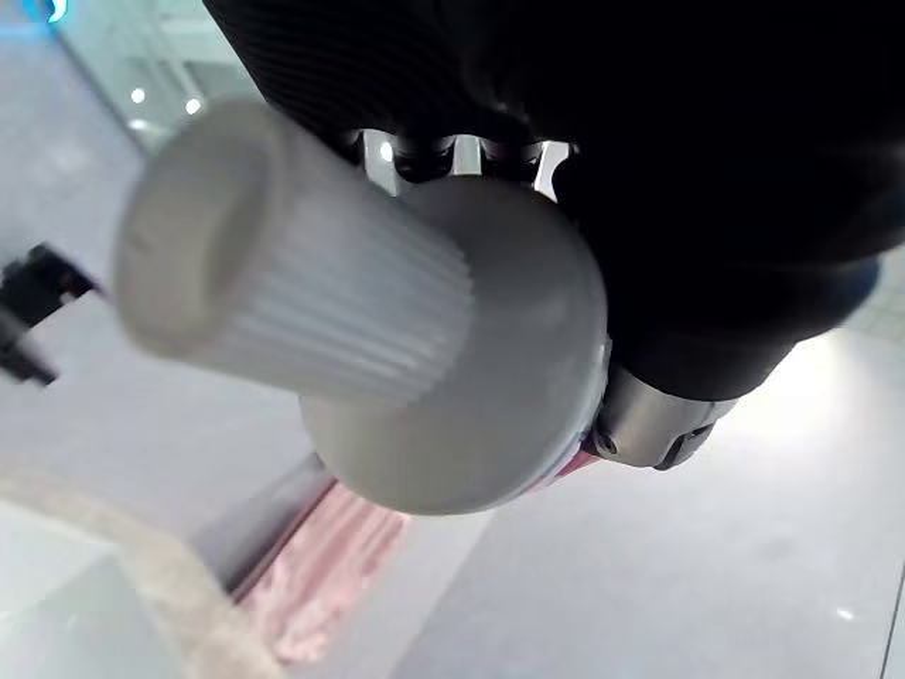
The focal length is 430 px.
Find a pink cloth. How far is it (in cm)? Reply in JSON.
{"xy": [300, 594], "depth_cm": 72.2}
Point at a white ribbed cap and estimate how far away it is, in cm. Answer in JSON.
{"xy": [269, 268], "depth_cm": 4.8}
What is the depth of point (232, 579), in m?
0.655
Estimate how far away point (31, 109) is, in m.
0.331
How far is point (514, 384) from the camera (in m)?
0.067
